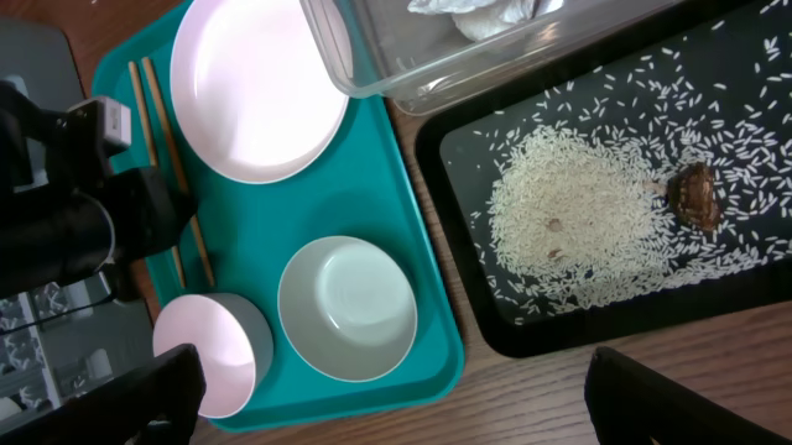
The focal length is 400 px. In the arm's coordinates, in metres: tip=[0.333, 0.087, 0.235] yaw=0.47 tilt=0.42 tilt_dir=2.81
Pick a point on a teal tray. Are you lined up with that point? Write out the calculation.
Teal tray: at (348, 198)
Where the gripper would land: (481, 227)
Offset right in the image ~ -0.117 m
Offset up in the image ~ 0.019 m
Image right, in the arm's axes = (cos(yaw), sin(yaw)) = (cos(0.47), sin(0.47)) = (0.892, 0.453)
Image up, in the arm's axes = (-sin(yaw), cos(yaw)) = (-0.453, 0.892)
Move = offset right * image right + offset up * image up = -0.117 * (0.892, 0.453) + 0.019 * (-0.453, 0.892) = (-0.113, -0.036) m
Goal = tip + move = (0.333, 0.087) + (-0.113, -0.036) = (0.220, 0.051) m
Length of the move = sqrt((-0.113)**2 + (-0.036)**2) = 0.119 m
Lined up (within 0.02 m)? 0.119 >= 0.02, so no
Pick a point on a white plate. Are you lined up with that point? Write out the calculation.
White plate: at (260, 104)
Where the gripper would land: (481, 227)
Offset right in the image ~ -0.202 m
Offset up in the image ~ 0.104 m
Image right, in the arm's axes = (cos(yaw), sin(yaw)) = (cos(0.47), sin(0.47)) = (0.892, 0.453)
Image up, in the arm's axes = (-sin(yaw), cos(yaw)) = (-0.453, 0.892)
Move = offset right * image right + offset up * image up = -0.202 * (0.892, 0.453) + 0.104 * (-0.453, 0.892) = (-0.227, 0.001) m
Goal = tip + move = (0.333, 0.087) + (-0.227, 0.001) = (0.106, 0.088) m
Length of the move = sqrt((-0.227)**2 + 0.001**2) = 0.227 m
Lined up (within 0.02 m)? 0.227 >= 0.02, so no
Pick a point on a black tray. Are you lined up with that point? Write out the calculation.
Black tray: at (749, 289)
Where the gripper would land: (481, 227)
Offset right in the image ~ 0.177 m
Offset up in the image ~ -0.032 m
Image right, in the arm's axes = (cos(yaw), sin(yaw)) = (cos(0.47), sin(0.47)) = (0.892, 0.453)
Image up, in the arm's axes = (-sin(yaw), cos(yaw)) = (-0.453, 0.892)
Move = offset right * image right + offset up * image up = 0.177 * (0.892, 0.453) + (-0.032) * (-0.453, 0.892) = (0.172, 0.052) m
Goal = tip + move = (0.333, 0.087) + (0.172, 0.052) = (0.505, 0.139) m
Length of the move = sqrt(0.172**2 + 0.052**2) = 0.180 m
Lined up (within 0.02 m)? 0.180 >= 0.02, so no
